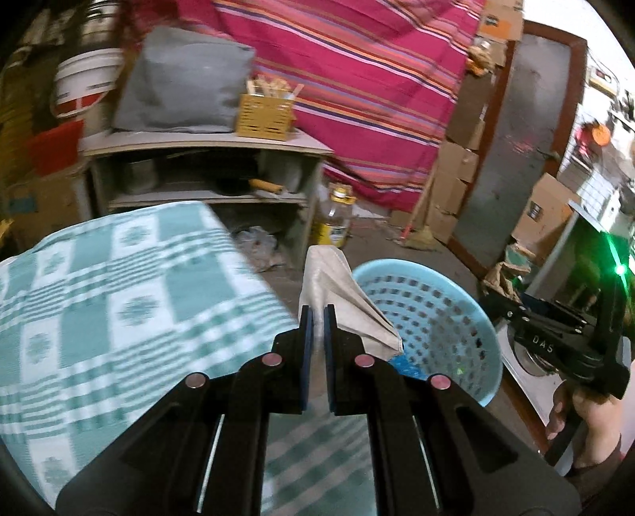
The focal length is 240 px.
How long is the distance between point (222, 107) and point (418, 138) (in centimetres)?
112.5

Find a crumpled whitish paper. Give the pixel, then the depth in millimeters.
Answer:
[337, 294], 140 millimeters

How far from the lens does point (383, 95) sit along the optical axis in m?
1.01

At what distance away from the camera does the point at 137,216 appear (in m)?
0.33

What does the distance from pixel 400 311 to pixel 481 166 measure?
1447 mm

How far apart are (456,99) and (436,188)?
649mm

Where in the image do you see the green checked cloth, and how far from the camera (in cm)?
(119, 286), 23.1 cm

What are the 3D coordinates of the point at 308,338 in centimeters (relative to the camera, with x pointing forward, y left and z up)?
(9.6, 0.4, -3.5)

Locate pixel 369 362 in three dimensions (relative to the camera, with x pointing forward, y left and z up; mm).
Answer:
(75, -17, -37)

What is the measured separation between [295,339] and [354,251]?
1252 millimetres

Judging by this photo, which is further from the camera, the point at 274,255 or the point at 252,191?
the point at 274,255

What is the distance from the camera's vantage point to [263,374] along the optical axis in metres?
0.07

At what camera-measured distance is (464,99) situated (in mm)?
1205

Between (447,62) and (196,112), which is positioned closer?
(196,112)

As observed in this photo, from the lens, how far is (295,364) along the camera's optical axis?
0.257 ft

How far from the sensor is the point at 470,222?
56.47 inches

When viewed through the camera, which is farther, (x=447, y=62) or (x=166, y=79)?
(x=447, y=62)

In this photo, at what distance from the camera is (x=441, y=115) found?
1.19m

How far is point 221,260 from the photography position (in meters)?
0.31
